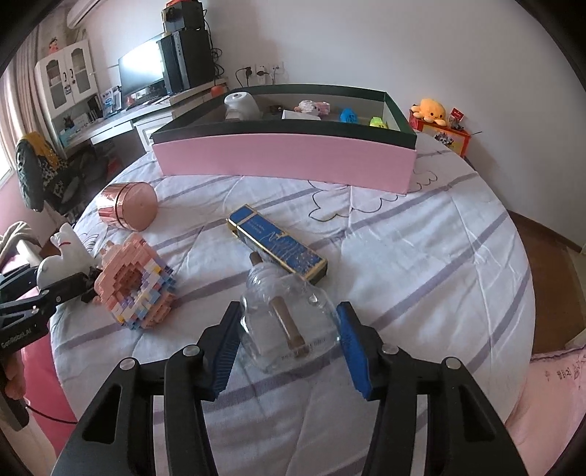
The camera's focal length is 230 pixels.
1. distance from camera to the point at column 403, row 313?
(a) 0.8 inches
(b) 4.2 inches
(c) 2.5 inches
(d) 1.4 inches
(b)
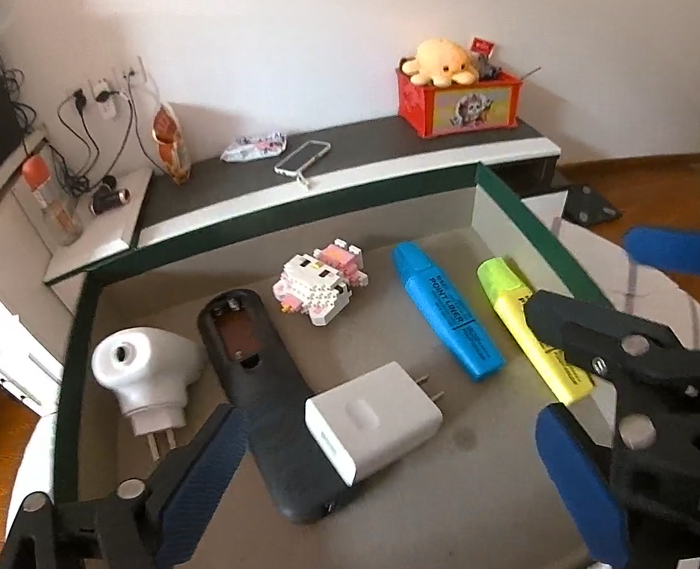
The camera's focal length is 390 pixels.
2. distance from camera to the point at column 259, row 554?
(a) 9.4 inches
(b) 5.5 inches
(b)
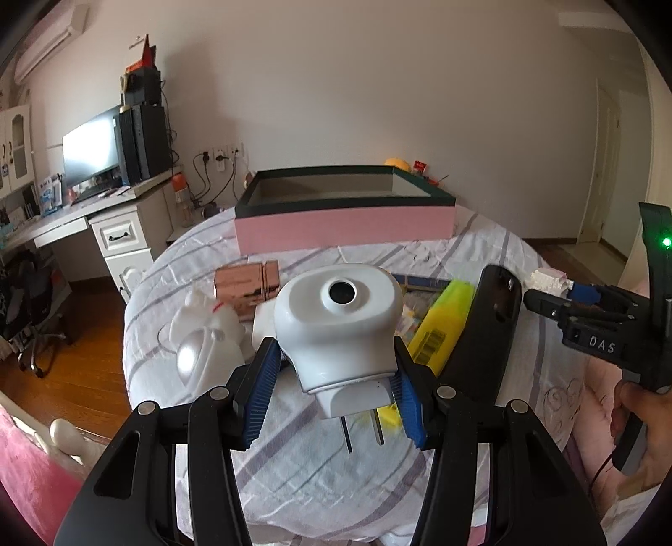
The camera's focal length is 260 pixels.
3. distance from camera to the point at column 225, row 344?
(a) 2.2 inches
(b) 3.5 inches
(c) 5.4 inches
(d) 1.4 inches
(c)
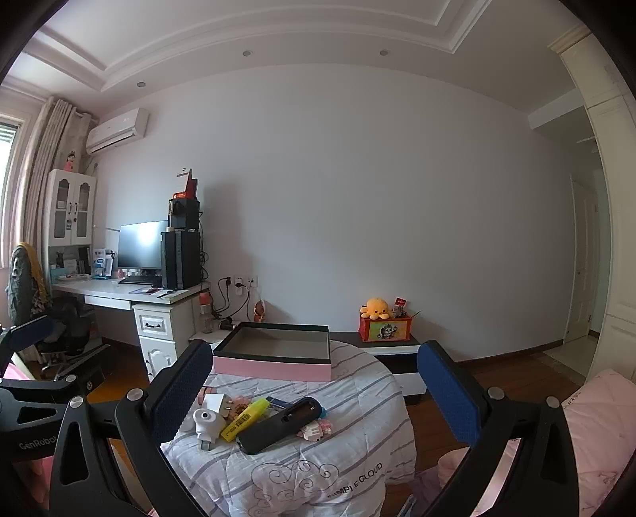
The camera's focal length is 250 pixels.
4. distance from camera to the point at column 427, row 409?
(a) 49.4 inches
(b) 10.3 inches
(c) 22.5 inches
(a)
